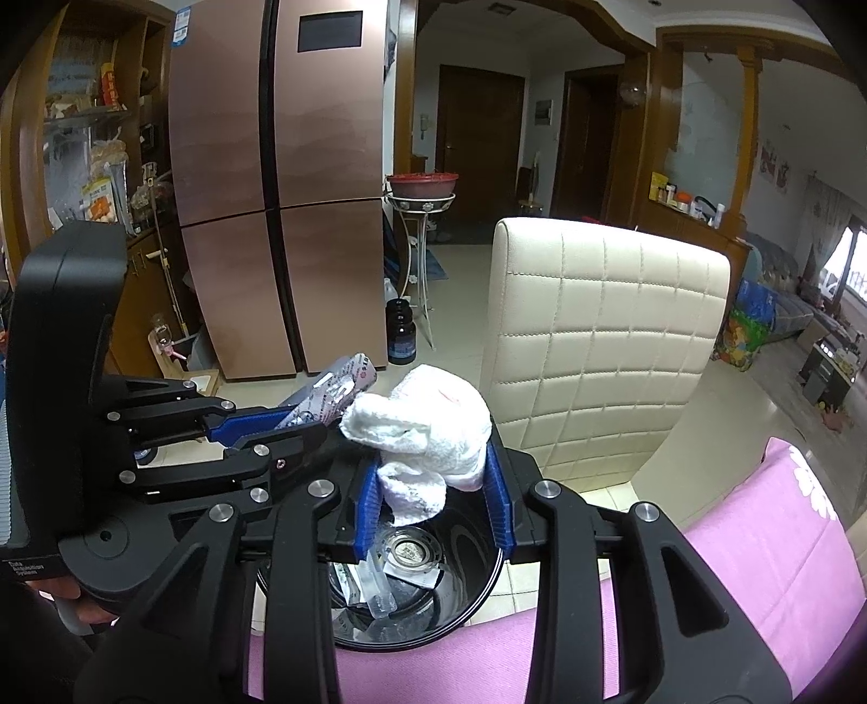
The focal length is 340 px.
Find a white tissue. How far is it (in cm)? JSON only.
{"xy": [432, 429], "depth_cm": 9.1}
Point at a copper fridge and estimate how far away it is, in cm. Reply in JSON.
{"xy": [275, 86], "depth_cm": 78.6}
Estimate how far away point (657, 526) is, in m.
0.057
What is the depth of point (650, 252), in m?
0.346
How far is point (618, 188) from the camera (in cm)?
207.9
